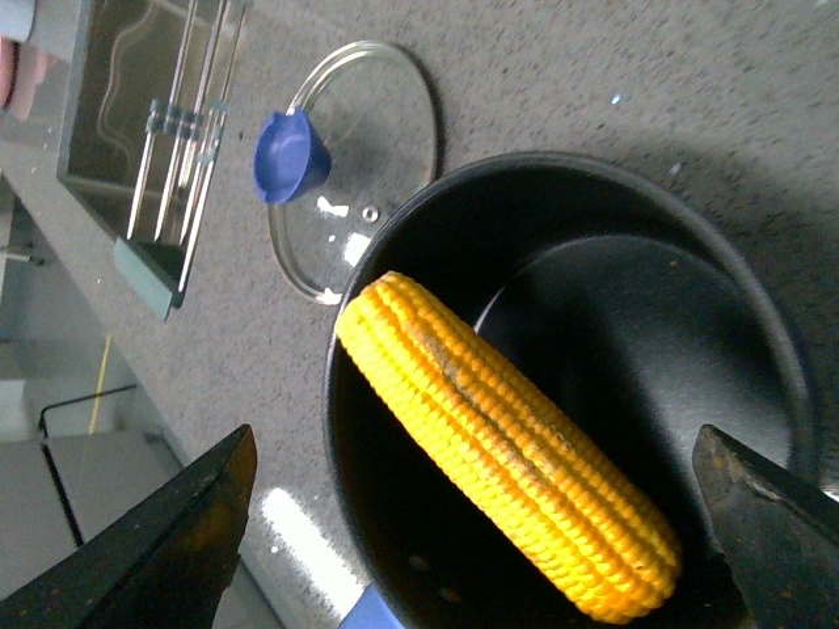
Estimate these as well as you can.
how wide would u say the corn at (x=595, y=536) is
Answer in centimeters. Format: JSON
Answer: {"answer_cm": 4.5}
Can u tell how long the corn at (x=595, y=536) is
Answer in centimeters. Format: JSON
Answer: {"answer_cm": 14.8}
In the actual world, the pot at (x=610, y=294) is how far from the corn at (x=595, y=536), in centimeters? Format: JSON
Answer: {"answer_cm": 9.8}
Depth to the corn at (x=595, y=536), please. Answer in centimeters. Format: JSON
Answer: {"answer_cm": 17.1}
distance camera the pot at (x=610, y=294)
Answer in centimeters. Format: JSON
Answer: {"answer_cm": 21.9}
